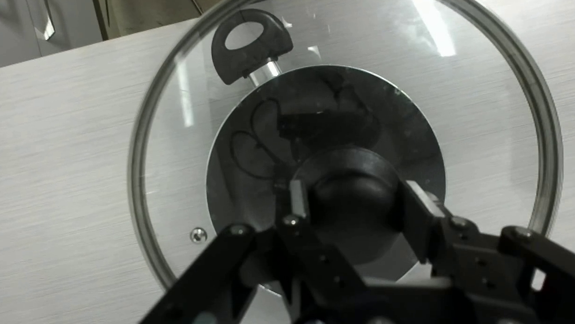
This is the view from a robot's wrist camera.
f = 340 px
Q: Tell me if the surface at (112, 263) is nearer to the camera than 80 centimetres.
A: yes
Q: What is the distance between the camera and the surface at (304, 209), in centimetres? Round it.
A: 14 centimetres, roughly.
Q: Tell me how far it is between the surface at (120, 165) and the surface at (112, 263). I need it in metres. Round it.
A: It's about 0.13 metres.
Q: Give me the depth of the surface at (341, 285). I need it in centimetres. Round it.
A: I'd say 9 centimetres.
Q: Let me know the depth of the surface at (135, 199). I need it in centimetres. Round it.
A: Depth: 22 centimetres.
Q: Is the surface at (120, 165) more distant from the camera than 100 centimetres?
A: no
